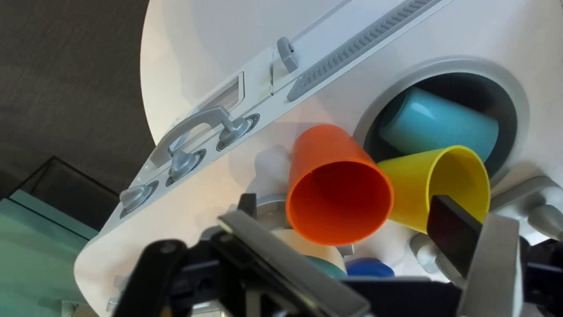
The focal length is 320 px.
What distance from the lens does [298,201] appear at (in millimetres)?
256

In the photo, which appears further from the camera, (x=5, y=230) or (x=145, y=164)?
(x=5, y=230)

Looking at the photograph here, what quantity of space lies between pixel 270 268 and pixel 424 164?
0.666ft

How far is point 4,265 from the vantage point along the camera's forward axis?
136.2cm

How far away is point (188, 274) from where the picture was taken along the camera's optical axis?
0.10 m

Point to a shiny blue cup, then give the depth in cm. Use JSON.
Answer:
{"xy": [440, 123], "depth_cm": 29.2}

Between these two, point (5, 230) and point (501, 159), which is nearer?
point (501, 159)

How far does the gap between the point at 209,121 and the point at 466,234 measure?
32.1cm

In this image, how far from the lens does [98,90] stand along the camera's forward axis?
1.42 m

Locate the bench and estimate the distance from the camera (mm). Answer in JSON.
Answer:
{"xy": [193, 203], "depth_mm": 325}

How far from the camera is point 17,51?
1326 mm

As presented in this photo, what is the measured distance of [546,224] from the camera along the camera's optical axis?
305 millimetres

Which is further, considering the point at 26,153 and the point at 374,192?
the point at 26,153

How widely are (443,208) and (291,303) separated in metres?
0.10

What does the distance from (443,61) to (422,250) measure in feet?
0.65

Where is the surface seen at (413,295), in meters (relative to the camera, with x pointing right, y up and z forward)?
(0.035, -0.037, 0.087)

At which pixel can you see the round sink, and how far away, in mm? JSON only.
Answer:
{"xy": [457, 65], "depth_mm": 262}

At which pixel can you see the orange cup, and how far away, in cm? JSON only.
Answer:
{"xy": [341, 194], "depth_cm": 28.1}

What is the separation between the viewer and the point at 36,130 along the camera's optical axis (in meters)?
1.51

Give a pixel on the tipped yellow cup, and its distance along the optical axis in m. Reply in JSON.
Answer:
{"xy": [409, 185], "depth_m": 0.256}

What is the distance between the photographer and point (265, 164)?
1.000ft

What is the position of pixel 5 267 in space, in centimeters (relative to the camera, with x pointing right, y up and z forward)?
(-117.0, -45.2, 136.5)
